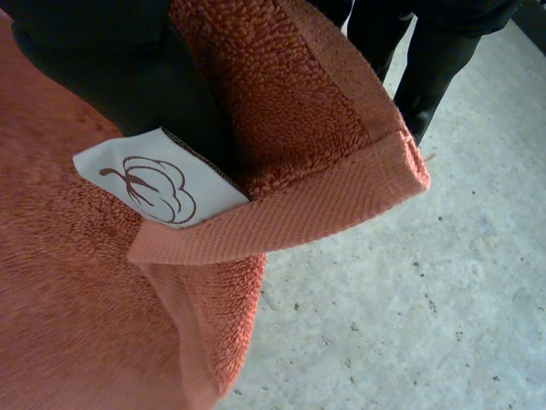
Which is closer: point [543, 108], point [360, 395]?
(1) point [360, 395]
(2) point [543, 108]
1
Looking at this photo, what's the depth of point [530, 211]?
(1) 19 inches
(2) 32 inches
2
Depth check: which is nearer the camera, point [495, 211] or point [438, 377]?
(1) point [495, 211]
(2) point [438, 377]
2
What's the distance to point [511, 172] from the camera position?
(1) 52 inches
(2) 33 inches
2
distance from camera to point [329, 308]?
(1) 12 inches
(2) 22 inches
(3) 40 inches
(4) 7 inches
2
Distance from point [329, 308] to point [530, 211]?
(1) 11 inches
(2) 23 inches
2
